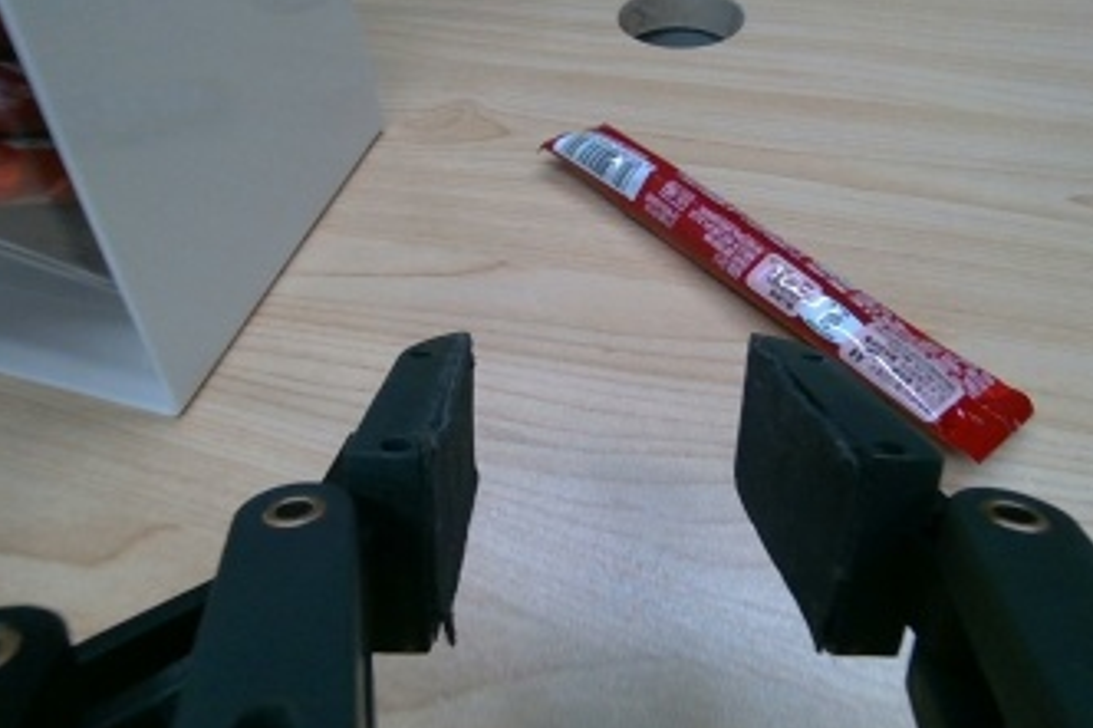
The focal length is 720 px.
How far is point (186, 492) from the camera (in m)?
0.164
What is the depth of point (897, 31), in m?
0.269
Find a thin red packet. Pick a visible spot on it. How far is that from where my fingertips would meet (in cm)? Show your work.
Where the fingertips would meet: pixel (604, 423), depth ≈ 11.2 cm
Thin red packet: pixel (969, 410), depth ≈ 15.5 cm
Ahead = object depth - fingertip depth = 15.5 - 11.2 = 4.3 cm
Right of the fingertips ≈ 8.3 cm
Down from the fingertips ≈ 0.0 cm
Straight-line distance = √(ahead² + right² + down²) = √(4.3² + 8.3² + 0.0²) = 9.3 cm
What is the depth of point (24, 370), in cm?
19.0
